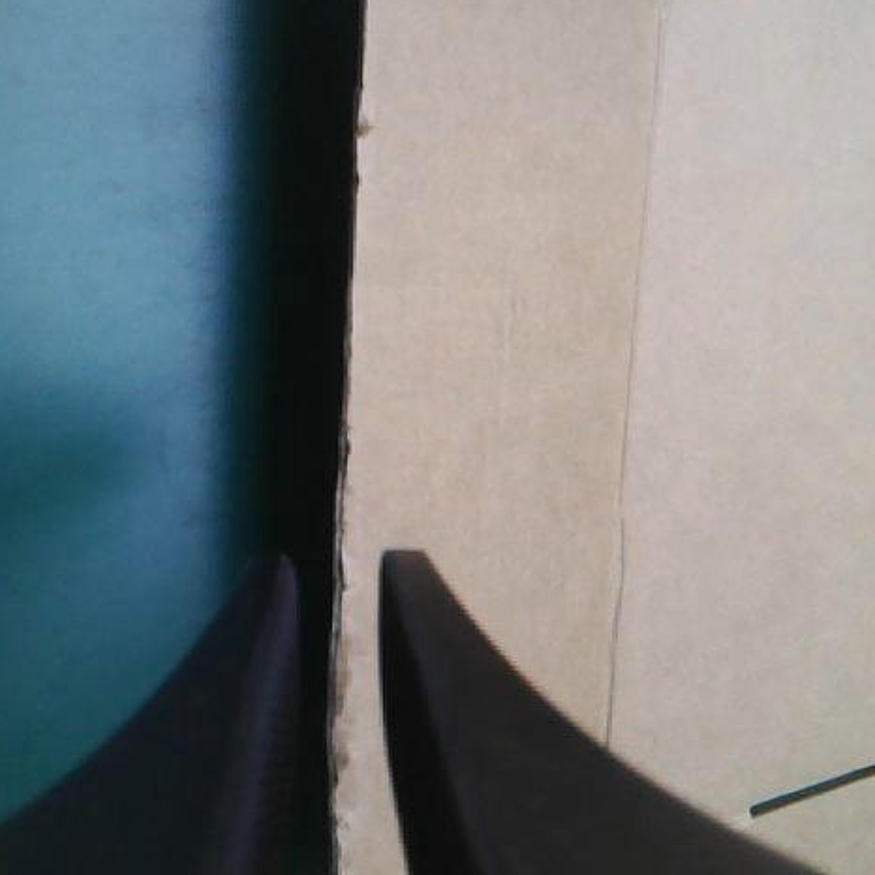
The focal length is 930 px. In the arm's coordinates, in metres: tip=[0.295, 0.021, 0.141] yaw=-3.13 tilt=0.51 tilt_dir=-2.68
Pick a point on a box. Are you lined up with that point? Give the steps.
Box: pixel (526, 350)
Spot straight below the gripper: (165, 489)
Error right in the picture ≈ 0.083 m
Error up in the picture ≈ 0.023 m
Picture right, in the arm's axes = (cos(yaw), sin(yaw)) = (cos(-3.13), sin(-3.13)) = (-1.000, -0.012)
Picture up, in the arm's axes = (-sin(yaw), cos(yaw)) = (0.012, -1.000)
Move = error right × picture right + error up × picture up = 0.083 × (-1.000, -0.012) + 0.023 × (0.012, -1.000) = (-0.083, -0.024) m
Target = tip + move = (0.295, 0.021) + (-0.083, -0.024) = (0.212, -0.003) m
Length of the move = √((-0.083)² + (-0.024)²) = 0.086 m
Lined up (within 0.02 m)? 0.086 ≥ 0.02, so no
